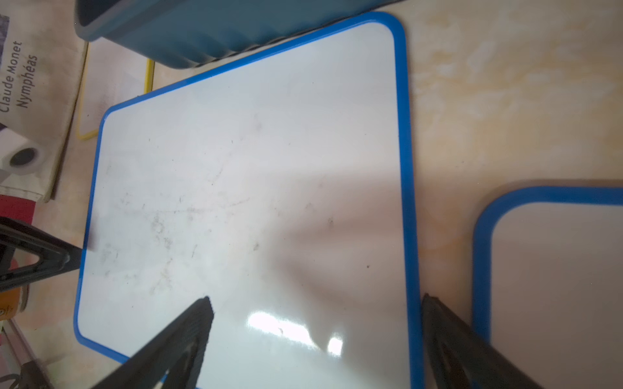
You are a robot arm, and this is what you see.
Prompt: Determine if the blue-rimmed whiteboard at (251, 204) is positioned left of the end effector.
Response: yes

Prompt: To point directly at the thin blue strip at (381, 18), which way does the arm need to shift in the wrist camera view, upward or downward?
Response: up

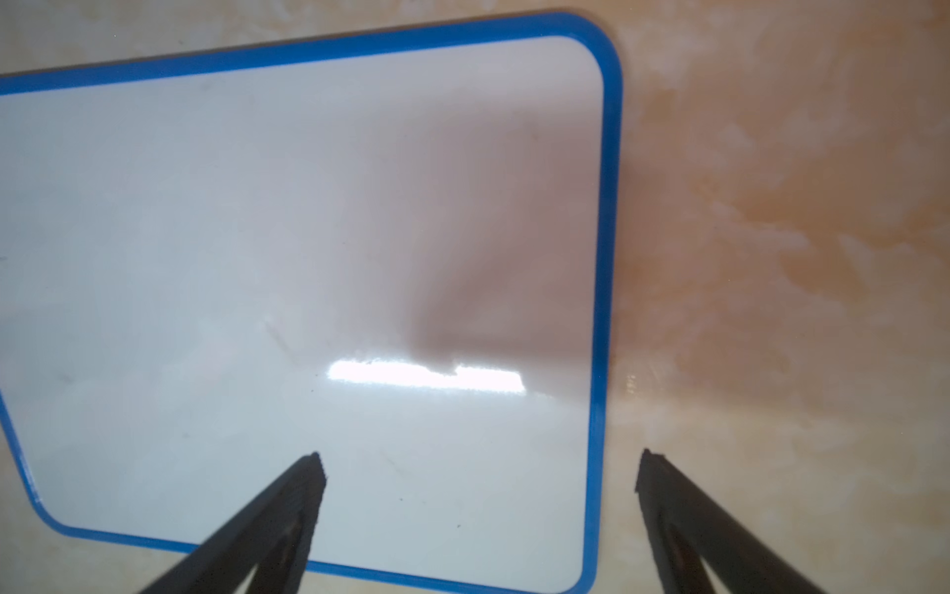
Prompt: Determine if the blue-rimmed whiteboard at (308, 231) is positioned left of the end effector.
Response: yes

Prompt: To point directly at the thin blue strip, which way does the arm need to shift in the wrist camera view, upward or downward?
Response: up

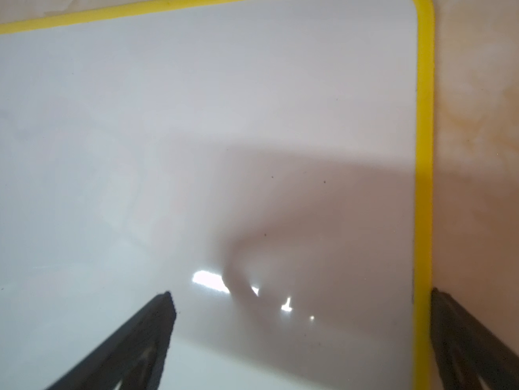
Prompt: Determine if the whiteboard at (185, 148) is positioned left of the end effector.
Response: yes

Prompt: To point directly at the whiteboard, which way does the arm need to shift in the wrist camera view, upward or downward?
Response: up

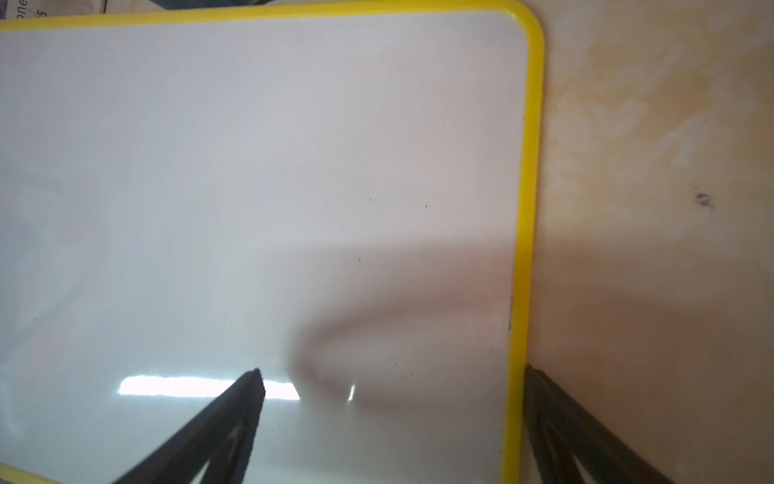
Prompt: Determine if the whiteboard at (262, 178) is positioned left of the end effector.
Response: yes

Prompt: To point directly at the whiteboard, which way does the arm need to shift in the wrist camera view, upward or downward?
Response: up

